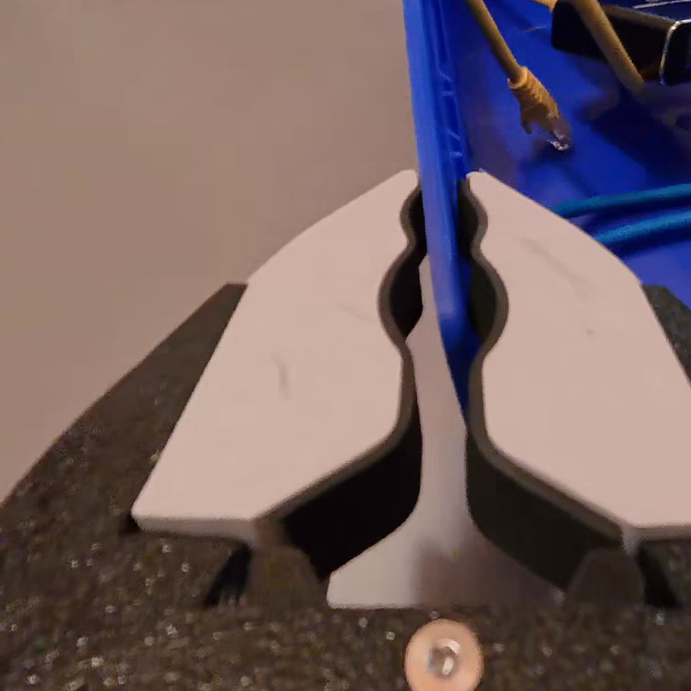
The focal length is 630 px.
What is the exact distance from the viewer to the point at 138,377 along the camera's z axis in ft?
0.282

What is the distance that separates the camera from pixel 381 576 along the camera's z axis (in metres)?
0.185

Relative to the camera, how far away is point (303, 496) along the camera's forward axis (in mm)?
70

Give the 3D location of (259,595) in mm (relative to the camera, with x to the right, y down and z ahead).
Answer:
(-7, 21, 64)

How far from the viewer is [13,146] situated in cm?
31.0

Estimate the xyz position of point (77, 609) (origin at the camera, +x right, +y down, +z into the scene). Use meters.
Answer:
(-0.022, 0.022, 0.066)

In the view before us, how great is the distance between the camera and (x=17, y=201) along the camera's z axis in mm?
290

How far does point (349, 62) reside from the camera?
0.291m

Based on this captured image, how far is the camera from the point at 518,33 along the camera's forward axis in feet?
0.867

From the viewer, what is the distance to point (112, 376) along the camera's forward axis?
9.33 inches
